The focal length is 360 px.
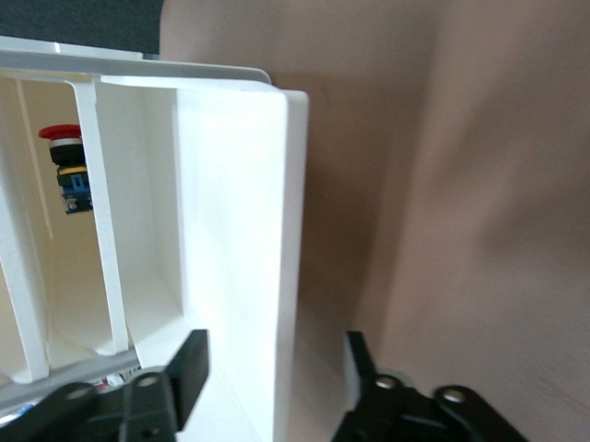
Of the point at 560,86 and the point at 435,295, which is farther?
the point at 435,295

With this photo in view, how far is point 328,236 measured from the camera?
29.5 cm

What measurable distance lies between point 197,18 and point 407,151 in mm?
408

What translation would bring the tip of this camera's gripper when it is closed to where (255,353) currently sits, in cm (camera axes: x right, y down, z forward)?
(-1.8, 2.5, 7.8)

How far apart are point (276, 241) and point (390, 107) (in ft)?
0.39

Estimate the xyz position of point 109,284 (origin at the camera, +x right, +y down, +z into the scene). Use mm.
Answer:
(-166, 53, 312)

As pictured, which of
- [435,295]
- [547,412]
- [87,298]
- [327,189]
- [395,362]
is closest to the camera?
[547,412]

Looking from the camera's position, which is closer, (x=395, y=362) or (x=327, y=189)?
(x=395, y=362)

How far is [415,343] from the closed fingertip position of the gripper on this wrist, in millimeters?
109

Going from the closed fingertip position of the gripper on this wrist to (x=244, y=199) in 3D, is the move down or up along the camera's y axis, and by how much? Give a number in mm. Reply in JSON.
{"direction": "up", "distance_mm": 78}

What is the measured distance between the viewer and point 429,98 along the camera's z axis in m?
0.20

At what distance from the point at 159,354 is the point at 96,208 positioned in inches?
6.10

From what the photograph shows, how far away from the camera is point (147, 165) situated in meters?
0.41

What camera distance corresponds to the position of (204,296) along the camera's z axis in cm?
32.7

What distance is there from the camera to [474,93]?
176 mm

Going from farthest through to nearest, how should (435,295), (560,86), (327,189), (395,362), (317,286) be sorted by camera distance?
(317,286), (327,189), (395,362), (435,295), (560,86)

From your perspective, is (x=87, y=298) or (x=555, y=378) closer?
(x=555, y=378)

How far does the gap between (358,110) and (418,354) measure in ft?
0.55

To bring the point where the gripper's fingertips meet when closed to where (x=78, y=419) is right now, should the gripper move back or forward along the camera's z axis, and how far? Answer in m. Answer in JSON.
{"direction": "back", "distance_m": 0.067}

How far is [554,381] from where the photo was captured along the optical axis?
0.529ft

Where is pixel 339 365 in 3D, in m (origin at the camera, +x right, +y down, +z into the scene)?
(0.036, 0.120, 0.304)

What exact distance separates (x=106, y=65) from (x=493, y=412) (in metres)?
0.30

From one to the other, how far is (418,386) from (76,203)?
0.31 meters

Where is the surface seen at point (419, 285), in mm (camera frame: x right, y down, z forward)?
(75, 38, 220)

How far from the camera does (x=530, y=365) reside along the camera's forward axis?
0.555ft

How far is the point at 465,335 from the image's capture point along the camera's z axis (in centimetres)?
19.7

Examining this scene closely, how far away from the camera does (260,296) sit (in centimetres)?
21.8
